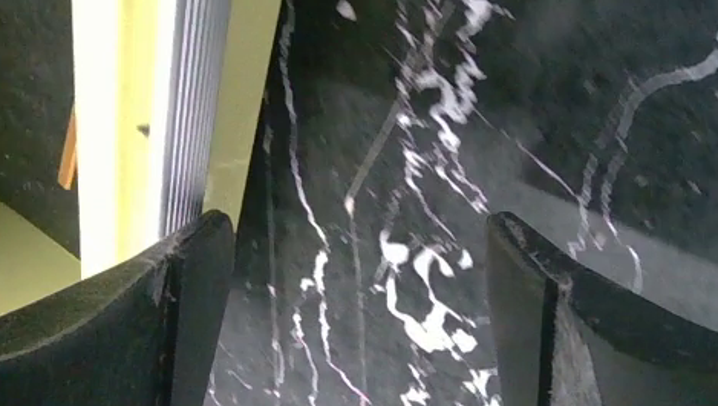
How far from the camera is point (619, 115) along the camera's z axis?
5.52 inches

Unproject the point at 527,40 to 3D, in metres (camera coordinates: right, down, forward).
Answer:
(0.038, -0.036, 0.144)

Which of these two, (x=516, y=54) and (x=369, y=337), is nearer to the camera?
(x=516, y=54)

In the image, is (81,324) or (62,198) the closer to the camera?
(81,324)

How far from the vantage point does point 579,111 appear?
14.5cm

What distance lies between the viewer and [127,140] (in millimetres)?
138

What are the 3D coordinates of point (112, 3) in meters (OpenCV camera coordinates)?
(-0.045, -0.036, 0.120)

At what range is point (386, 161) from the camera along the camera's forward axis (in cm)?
18.5

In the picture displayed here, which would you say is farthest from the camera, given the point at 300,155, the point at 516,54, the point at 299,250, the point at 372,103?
the point at 299,250

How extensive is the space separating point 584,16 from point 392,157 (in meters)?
0.068

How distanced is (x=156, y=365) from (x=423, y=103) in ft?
0.309

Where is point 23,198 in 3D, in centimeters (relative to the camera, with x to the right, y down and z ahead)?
(-14.1, -0.2, 28.6)

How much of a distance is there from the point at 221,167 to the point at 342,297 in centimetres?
9.1

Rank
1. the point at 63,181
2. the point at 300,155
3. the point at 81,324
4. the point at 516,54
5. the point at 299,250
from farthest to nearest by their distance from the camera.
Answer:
the point at 63,181
the point at 299,250
the point at 300,155
the point at 516,54
the point at 81,324

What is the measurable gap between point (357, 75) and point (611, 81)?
6.8 cm

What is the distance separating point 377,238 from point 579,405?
4.96 inches

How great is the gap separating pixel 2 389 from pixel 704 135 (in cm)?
12.8

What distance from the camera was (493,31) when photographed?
14.7cm

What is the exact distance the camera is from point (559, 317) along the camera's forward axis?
8.7 cm

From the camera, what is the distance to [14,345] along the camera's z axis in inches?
3.01

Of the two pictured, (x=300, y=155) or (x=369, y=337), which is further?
(x=369, y=337)

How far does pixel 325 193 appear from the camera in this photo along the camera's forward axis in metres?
0.207

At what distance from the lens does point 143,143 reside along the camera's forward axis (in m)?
0.136
